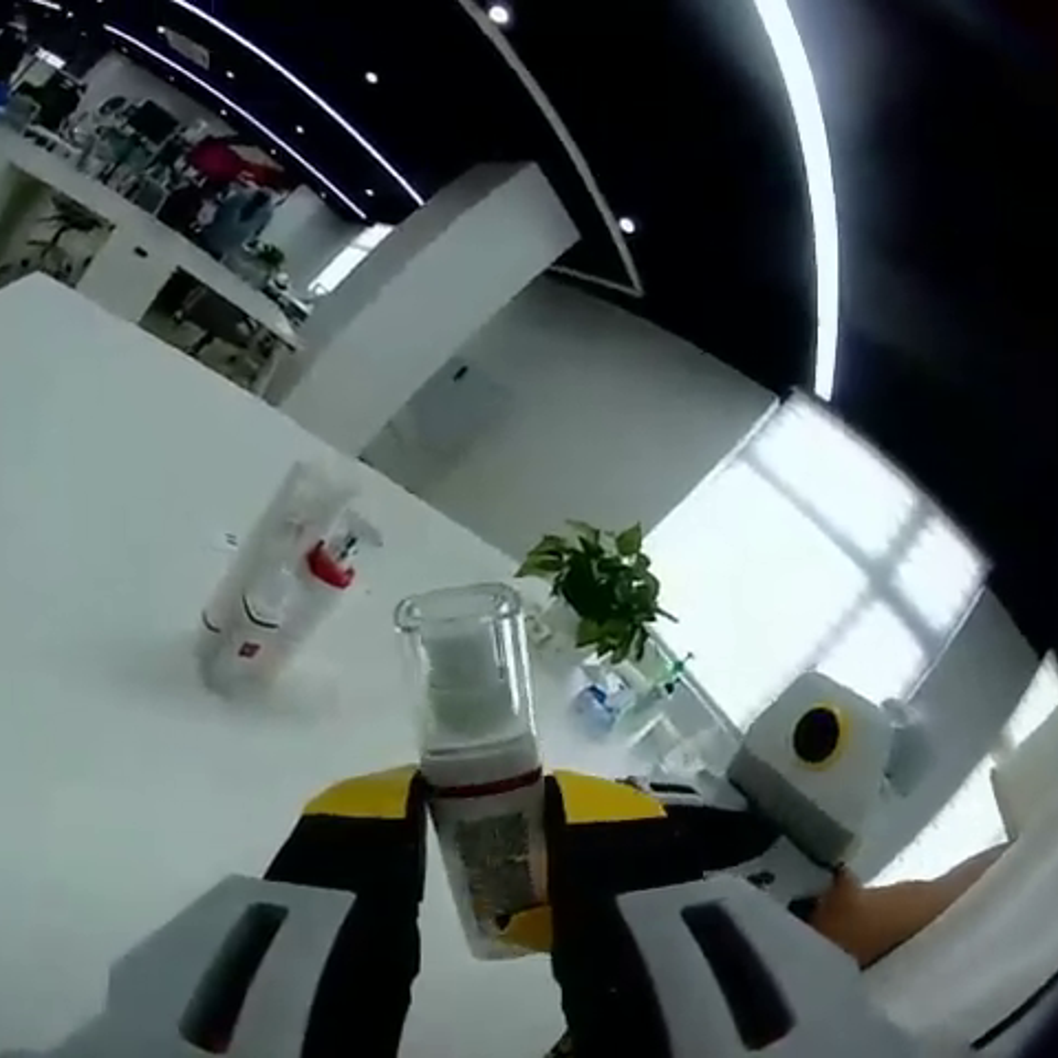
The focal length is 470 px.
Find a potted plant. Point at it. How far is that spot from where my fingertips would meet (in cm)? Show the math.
Where the fingertips would meet: pixel (468, 738), depth ≈ 12.4 cm
Potted plant: pixel (596, 567), depth ≈ 104.4 cm
Ahead = object depth - fingertip depth = 104.4 - 12.4 = 92.0 cm
Right of the fingertips ≈ 27.4 cm
Down from the fingertips ≈ -3.1 cm
Distance = sqrt(ahead^2 + right^2 + down^2) = sqrt(92.0^2 + 27.4^2 + (-3.1)^2) = 96.0 cm
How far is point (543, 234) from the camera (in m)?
2.383
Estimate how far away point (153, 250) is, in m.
1.291
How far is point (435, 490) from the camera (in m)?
3.296
